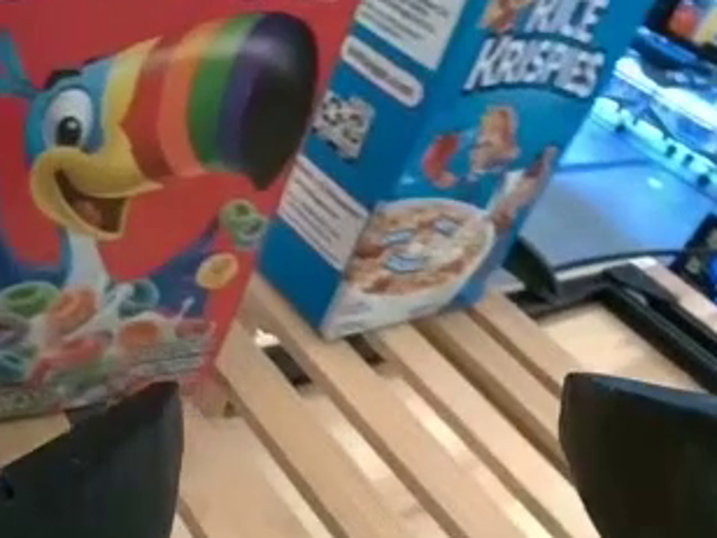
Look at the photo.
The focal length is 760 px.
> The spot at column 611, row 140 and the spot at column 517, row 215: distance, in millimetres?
about 4583 mm
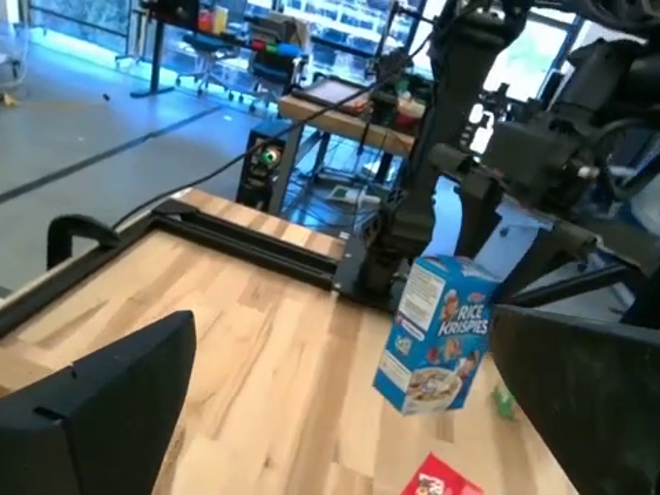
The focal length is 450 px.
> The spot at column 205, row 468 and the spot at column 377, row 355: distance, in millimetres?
about 281 mm
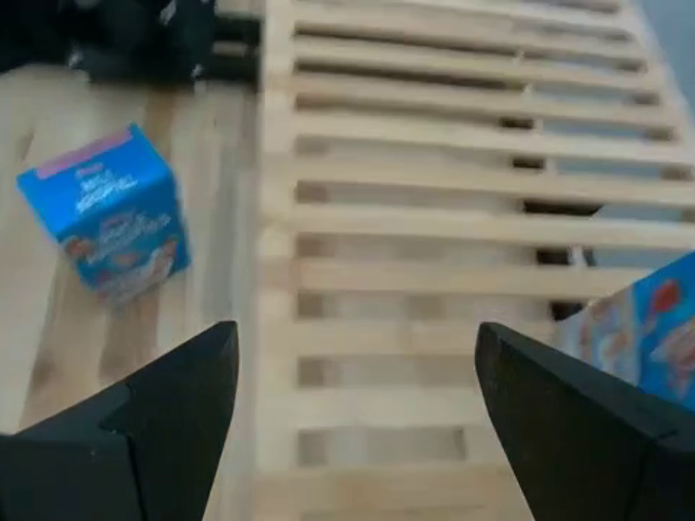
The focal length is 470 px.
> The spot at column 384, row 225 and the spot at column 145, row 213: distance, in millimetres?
about 149 mm
